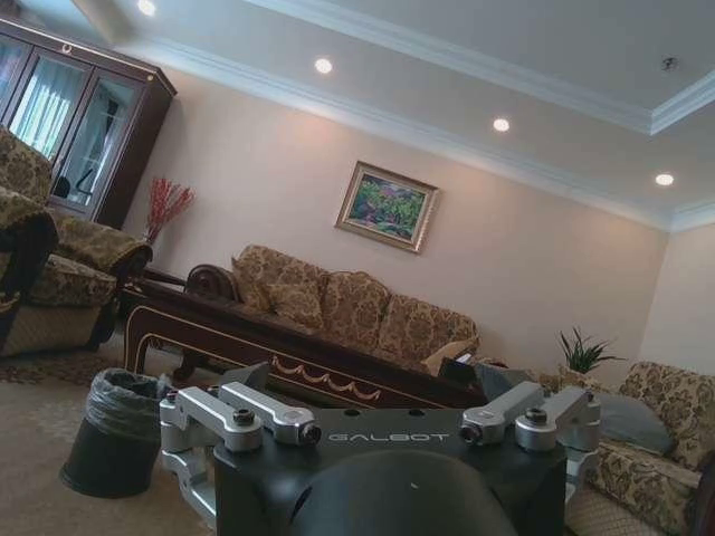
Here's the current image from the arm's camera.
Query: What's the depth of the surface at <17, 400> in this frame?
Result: The surface at <17, 400> sits about 4.9 ft away.
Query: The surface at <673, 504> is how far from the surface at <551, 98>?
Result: My estimate is 8.5 ft.
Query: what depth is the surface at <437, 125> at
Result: 13.1 ft from the camera.
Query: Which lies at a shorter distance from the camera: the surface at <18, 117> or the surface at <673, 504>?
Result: Closer: the surface at <673, 504>
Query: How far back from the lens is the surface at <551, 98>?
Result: Estimated at 10.0 ft.
